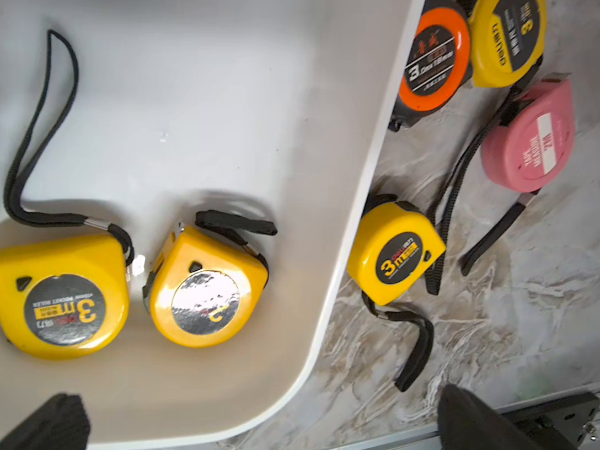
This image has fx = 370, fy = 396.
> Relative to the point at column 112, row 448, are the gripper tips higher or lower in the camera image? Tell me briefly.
The gripper tips are higher in the camera image.
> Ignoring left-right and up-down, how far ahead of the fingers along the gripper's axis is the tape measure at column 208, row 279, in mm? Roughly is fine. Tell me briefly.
Still 93 millimeters.
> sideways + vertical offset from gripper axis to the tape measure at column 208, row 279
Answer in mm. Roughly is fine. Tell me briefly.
Go 28 millimeters left and 33 millimeters down.
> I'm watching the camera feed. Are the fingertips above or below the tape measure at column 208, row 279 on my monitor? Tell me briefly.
In the picture, the fingertips are below the tape measure at column 208, row 279.
